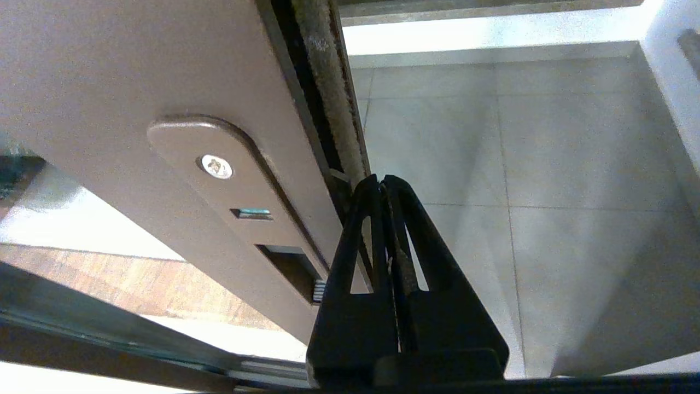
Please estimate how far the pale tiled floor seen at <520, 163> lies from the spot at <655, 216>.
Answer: About 0.42 m
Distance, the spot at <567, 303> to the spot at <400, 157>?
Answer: About 0.74 m
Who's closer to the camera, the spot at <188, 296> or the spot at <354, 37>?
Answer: The spot at <188, 296>
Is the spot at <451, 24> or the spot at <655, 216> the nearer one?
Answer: The spot at <655, 216>
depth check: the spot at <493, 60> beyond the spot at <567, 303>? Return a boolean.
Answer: True
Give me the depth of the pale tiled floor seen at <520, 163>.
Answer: About 1.24 m
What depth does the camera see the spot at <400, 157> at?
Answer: About 1.37 m
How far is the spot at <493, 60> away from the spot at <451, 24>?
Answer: About 0.23 m
